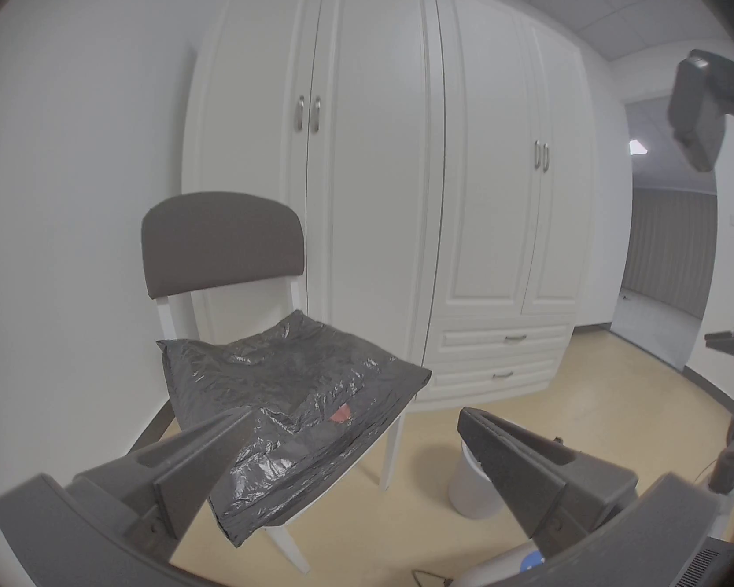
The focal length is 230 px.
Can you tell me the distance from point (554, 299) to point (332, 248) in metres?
0.93

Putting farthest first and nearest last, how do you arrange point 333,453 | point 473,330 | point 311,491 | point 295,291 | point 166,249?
point 473,330 → point 295,291 → point 166,249 → point 333,453 → point 311,491

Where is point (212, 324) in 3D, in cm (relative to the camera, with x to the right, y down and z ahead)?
(-52.4, 10.3, 67.0)

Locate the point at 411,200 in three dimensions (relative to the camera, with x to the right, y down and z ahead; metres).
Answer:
(0.131, -0.270, 0.636)

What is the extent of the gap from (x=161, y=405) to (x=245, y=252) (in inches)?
30.74

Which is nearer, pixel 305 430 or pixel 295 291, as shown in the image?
pixel 305 430

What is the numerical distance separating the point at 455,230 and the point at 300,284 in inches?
19.79

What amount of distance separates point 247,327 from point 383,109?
2.594ft

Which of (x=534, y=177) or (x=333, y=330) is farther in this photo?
(x=534, y=177)

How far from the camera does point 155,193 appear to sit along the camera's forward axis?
0.58m

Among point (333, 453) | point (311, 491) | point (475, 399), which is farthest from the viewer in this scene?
point (475, 399)

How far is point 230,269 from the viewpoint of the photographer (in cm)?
43.9

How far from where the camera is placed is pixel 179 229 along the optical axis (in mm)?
340

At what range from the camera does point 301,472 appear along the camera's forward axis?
210mm

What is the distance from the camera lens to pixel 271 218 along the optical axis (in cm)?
51.0

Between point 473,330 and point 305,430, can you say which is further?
point 473,330

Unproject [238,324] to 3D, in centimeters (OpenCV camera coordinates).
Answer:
(-42.1, 10.1, 68.1)

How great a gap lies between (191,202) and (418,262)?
0.61m

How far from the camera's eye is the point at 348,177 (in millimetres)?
597

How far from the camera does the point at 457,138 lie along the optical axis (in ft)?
1.95

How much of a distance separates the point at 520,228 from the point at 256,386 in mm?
892

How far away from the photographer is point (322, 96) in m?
0.52

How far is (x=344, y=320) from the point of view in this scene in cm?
71.8
